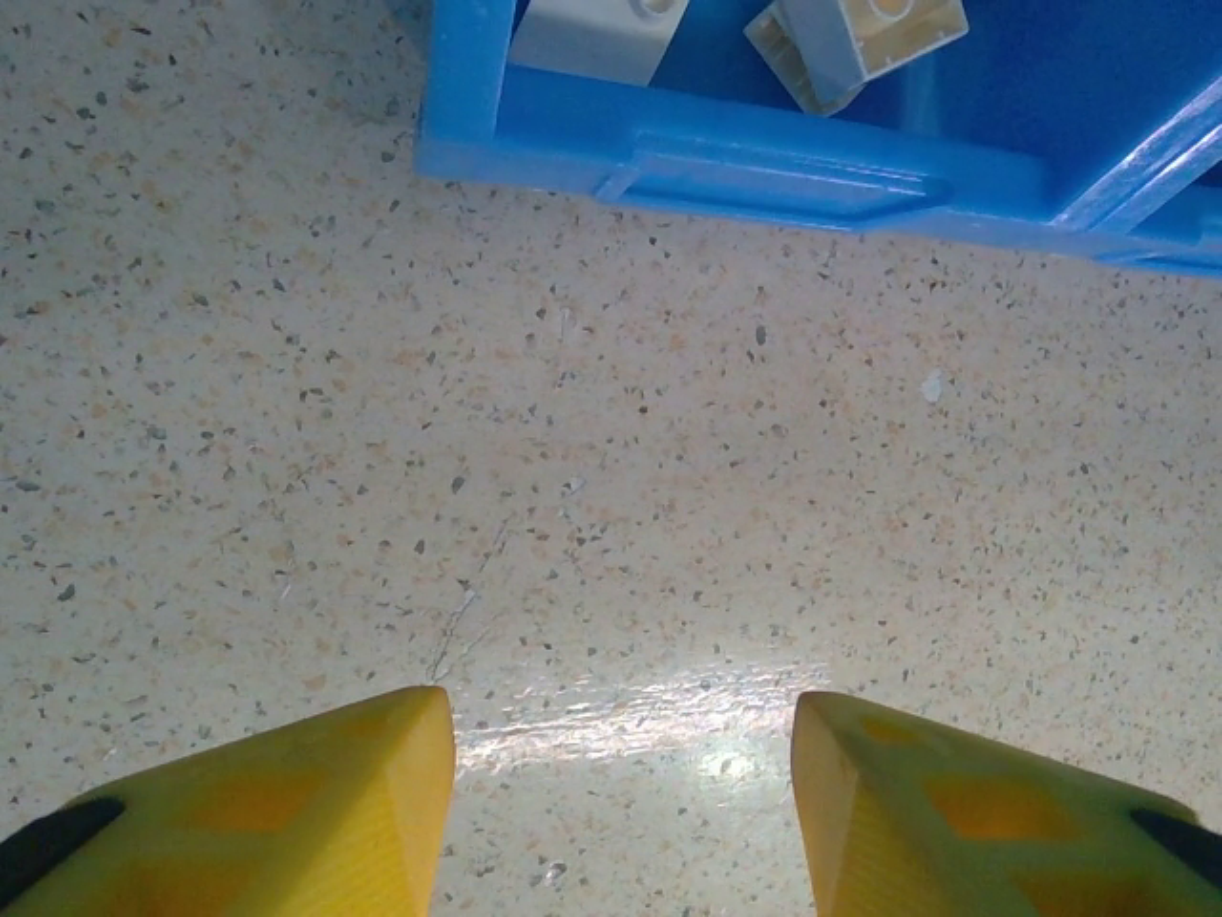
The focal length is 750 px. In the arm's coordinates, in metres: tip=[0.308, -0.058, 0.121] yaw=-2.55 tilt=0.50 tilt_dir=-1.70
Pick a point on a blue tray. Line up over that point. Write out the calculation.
Blue tray: pixel (1058, 132)
Going straight down, the gripper lands at: (483, 545)
Offset right in the image ~ 0.122 m
Offset up in the image ~ 0.100 m
Image right, in the arm's axes = (cos(yaw), sin(yaw)) = (cos(-2.55), sin(-2.55)) = (-0.830, -0.558)
Image up, in the arm's axes = (-sin(yaw), cos(yaw)) = (0.558, -0.830)
Move = offset right * image right + offset up * image up = 0.122 * (-0.830, -0.558) + 0.100 * (0.558, -0.830) = (-0.045, -0.151) m
Target = tip + move = (0.308, -0.058) + (-0.045, -0.151) = (0.263, -0.209) m
Length of the move = sqrt((-0.045)**2 + (-0.151)**2) = 0.158 m
Lined up to begin with (within 0.02 m)? 0.158 >= 0.02, so no
